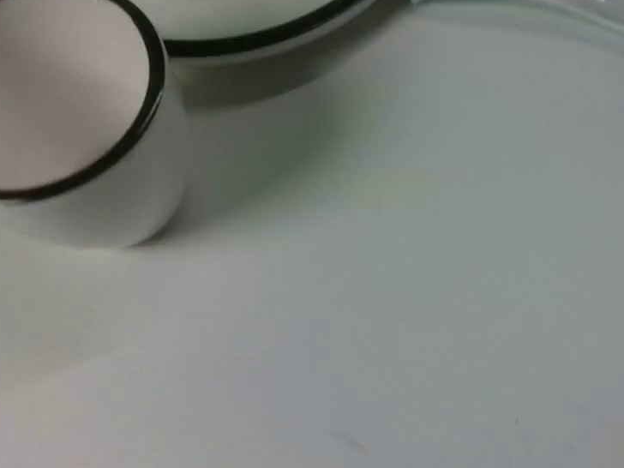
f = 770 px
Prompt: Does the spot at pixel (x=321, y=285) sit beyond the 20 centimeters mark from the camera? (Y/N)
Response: Y

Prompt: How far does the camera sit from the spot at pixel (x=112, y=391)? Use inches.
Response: around 10.6 inches

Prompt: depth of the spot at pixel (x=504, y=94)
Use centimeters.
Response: around 29.6 centimeters

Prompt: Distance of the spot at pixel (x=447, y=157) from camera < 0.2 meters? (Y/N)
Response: N

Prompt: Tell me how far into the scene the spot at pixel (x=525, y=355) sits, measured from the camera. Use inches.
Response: around 10.0 inches

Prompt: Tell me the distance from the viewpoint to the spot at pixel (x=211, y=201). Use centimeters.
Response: around 29.4 centimeters

